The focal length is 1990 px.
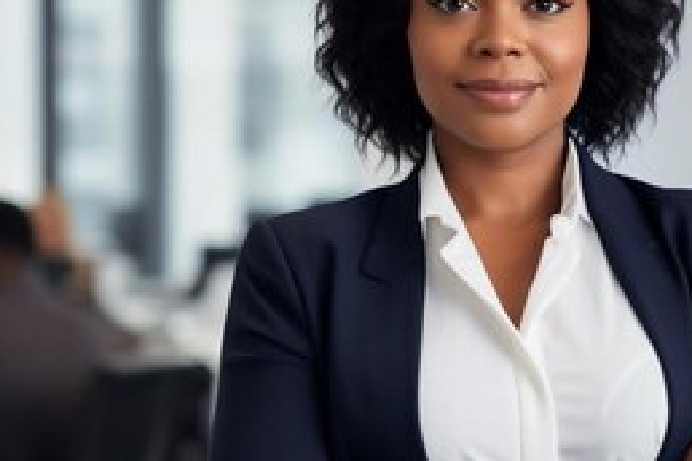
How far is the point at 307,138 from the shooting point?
14749 mm

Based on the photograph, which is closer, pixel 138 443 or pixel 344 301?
pixel 344 301

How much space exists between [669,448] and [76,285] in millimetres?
6276

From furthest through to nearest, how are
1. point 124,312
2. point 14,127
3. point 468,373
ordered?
point 14,127 → point 124,312 → point 468,373

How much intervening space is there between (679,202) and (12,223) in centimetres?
372

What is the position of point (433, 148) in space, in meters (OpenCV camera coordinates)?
(0.08, -0.07, 1.73)

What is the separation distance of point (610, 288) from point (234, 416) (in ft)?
1.10

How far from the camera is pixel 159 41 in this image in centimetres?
1367

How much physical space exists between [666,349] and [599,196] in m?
0.15

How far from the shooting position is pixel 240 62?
46.7ft

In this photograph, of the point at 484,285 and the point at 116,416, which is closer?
the point at 484,285

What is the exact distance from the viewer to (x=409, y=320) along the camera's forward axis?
5.38 feet

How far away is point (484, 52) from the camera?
5.28 ft

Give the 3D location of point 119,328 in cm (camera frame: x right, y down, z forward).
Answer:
(-79, 34, 701)

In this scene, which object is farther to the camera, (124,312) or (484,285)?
(124,312)

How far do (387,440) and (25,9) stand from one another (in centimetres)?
1163

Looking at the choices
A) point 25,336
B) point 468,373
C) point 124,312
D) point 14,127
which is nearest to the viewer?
point 468,373

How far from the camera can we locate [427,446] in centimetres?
164

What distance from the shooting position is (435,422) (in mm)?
1636

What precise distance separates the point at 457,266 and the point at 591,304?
0.12m

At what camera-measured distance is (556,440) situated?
1645mm

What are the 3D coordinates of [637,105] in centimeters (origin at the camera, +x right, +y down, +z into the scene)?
(26, -11, 179)

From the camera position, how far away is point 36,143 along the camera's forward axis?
1293 cm
